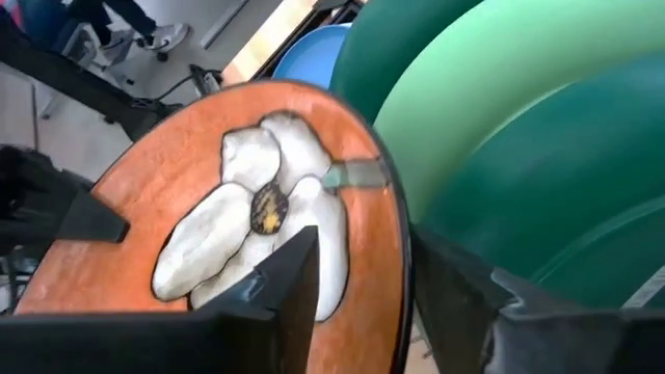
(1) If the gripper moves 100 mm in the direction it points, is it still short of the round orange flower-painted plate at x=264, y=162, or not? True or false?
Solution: False
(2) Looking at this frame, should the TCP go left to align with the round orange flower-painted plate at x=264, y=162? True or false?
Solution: True
